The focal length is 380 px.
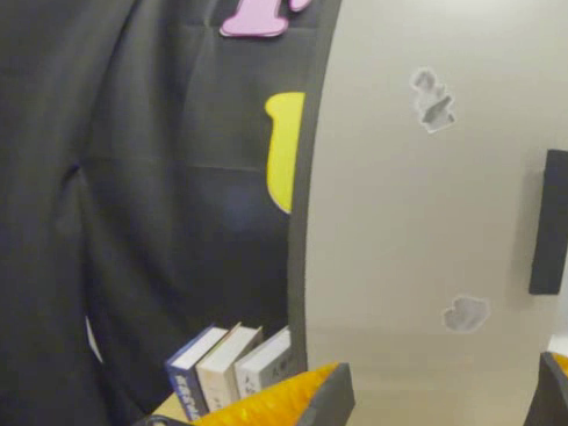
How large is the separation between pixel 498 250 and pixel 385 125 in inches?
6.90

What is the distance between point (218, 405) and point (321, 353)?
0.759 feet

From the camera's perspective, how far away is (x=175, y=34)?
36.02 inches

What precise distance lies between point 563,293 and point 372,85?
0.612 meters

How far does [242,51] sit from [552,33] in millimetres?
779

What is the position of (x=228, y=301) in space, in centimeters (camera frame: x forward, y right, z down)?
(93.6, -15.8, 25.0)

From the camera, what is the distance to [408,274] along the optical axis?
1.107 ft

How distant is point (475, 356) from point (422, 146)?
0.258 m

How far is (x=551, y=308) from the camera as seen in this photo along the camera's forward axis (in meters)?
0.298

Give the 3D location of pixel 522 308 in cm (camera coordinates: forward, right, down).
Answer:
(30.8, 22.9, 11.8)

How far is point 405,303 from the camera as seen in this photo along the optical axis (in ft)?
1.124

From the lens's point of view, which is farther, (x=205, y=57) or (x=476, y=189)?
(x=205, y=57)

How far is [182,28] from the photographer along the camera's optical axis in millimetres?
913

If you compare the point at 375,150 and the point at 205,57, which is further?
the point at 205,57

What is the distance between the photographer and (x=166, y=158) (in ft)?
3.021

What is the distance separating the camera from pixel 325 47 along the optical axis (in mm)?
330

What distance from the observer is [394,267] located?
1.117ft

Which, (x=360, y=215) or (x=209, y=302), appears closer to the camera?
(x=360, y=215)

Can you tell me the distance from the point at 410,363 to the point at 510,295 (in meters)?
0.136

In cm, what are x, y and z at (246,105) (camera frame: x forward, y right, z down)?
(88.5, -10.6, -28.9)

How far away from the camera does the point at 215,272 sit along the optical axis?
0.929 m
